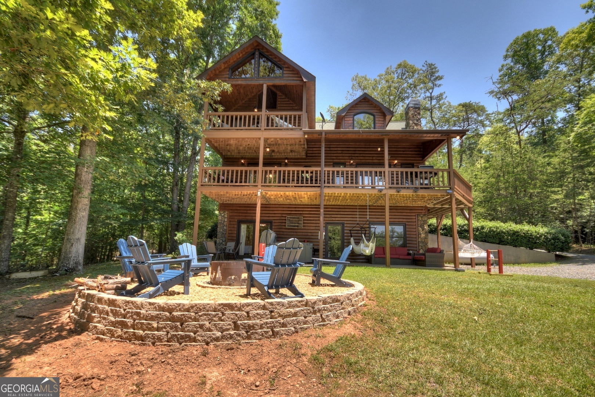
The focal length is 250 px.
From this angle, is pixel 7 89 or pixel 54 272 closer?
pixel 7 89

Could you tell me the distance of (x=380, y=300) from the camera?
15.4 feet

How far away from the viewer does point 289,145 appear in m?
12.8

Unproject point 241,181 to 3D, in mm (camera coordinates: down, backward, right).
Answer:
(-925, -13922, -3100)

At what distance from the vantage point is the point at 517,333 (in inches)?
130

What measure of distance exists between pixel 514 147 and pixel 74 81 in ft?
92.1

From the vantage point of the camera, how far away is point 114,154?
9305 millimetres

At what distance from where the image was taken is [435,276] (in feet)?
24.1

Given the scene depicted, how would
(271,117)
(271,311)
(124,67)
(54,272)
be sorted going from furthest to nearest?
(271,117)
(54,272)
(124,67)
(271,311)

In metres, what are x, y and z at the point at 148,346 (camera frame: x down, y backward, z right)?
(1.88, -3.20, -1.90)

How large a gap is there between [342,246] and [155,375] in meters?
11.5

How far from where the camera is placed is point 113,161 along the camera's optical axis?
938 cm

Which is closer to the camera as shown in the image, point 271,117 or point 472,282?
point 472,282

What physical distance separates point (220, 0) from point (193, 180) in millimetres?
12300

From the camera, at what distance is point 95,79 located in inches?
164

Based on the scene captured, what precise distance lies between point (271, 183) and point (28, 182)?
782 centimetres

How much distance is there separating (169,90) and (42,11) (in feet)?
16.6

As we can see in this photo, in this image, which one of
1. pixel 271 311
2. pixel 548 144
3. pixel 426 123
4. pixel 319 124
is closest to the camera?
pixel 271 311

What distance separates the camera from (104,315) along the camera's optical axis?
3.50 metres

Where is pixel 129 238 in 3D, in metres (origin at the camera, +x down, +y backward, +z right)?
(0.64, -4.03, -2.70)

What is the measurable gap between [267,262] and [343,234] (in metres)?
9.34

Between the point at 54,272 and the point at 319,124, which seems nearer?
the point at 54,272

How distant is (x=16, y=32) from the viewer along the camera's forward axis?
3133 mm
